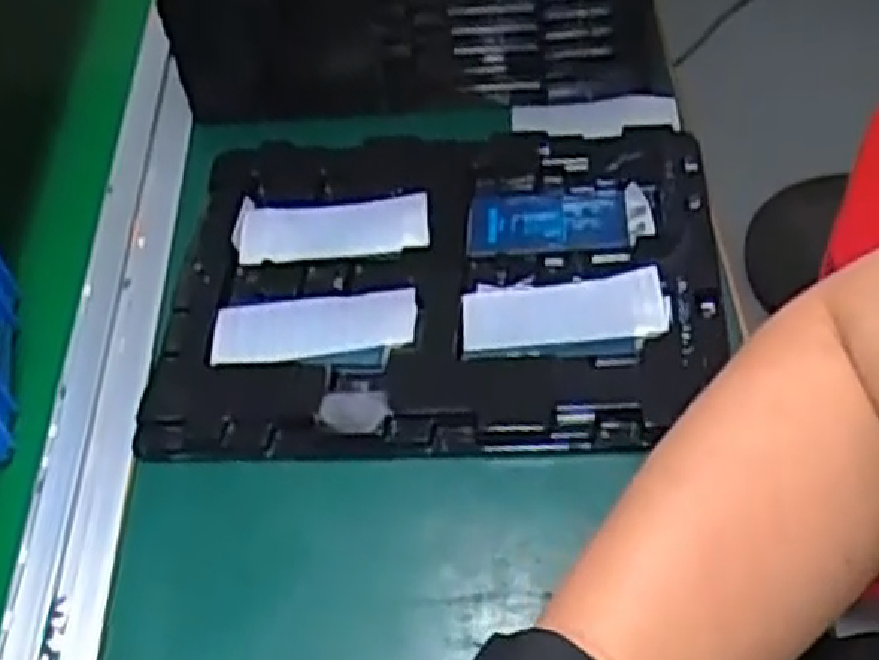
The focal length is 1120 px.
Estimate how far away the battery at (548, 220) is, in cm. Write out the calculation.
Edges: (468, 226), (626, 221)
Actual size ≈ 8.5 cm
Size in the image = √((626 − 468)² + (226 − 221)²) = 158 px
Depth = focal length × actual size / size in the image = 1120 × 8.5 / 158 = 60.3 cm
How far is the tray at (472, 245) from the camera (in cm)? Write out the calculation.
Edges: (155, 360), (728, 342)
Actual size ≈ 29.5 cm
Size in the image = √((728 − 155)² + (360 − 342)²) = 573 px
Depth = focal length × actual size / size in the image = 1120 × 29.5 / 573 = 57.7 cm
